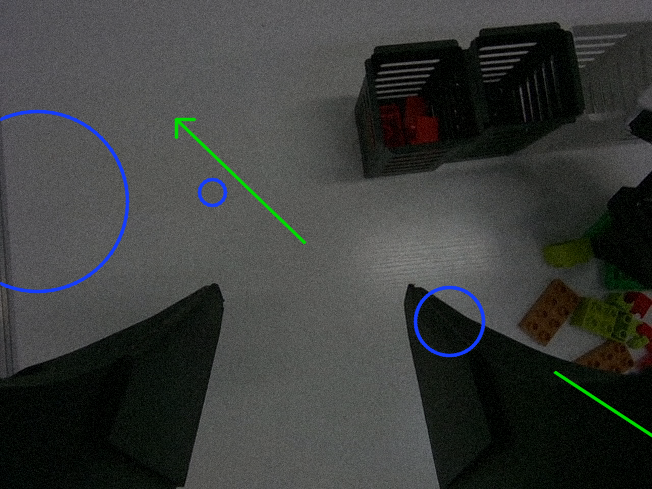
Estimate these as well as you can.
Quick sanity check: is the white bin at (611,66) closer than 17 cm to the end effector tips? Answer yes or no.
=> No
